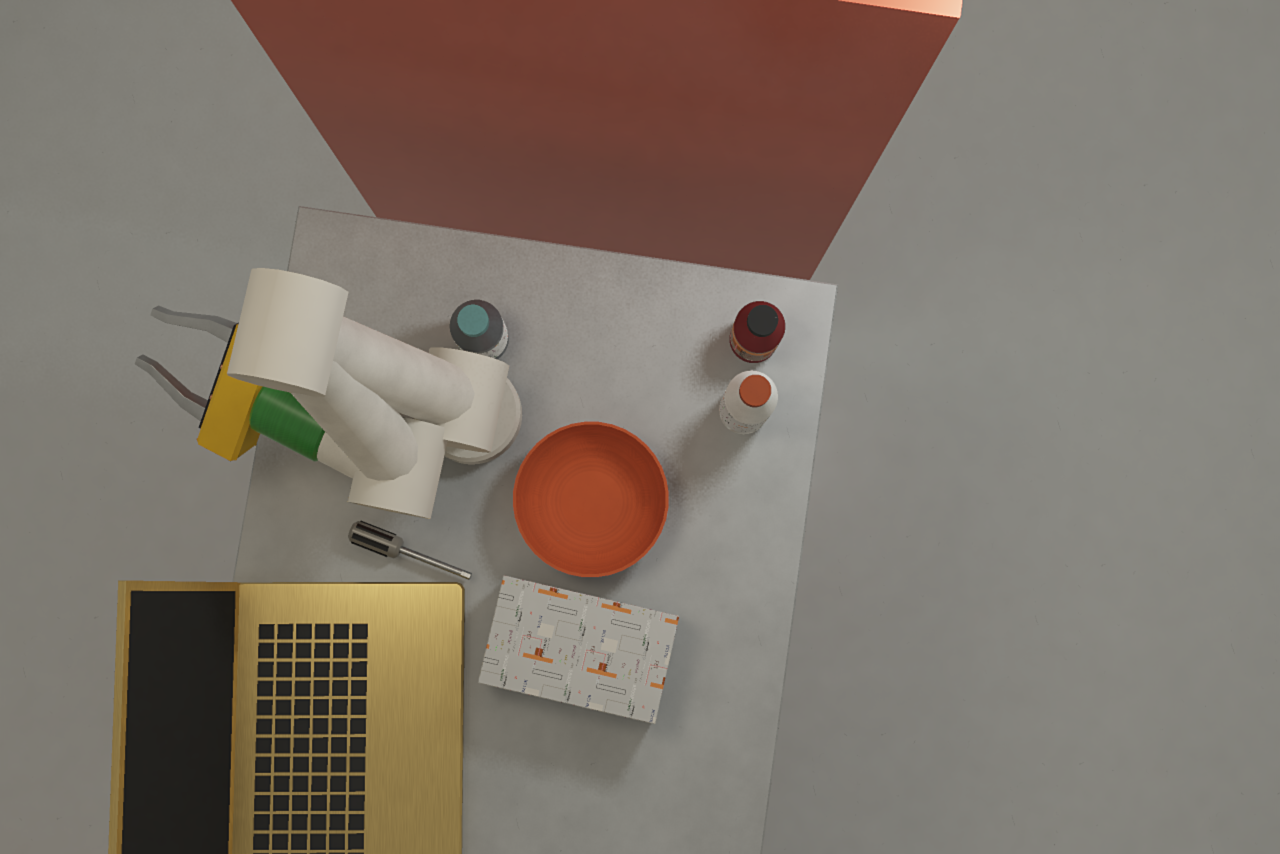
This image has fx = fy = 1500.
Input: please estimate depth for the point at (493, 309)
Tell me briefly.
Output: Estimated at 150 cm.
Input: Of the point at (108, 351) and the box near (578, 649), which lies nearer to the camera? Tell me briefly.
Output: I'd say the box near (578, 649).
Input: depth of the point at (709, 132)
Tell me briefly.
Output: It's roughly 147 cm from the lens.
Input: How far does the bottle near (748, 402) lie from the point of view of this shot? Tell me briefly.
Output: The depth is 141 cm.
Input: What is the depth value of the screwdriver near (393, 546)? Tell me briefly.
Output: Roughly 153 cm.
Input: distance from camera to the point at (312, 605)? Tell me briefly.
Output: Around 153 cm.
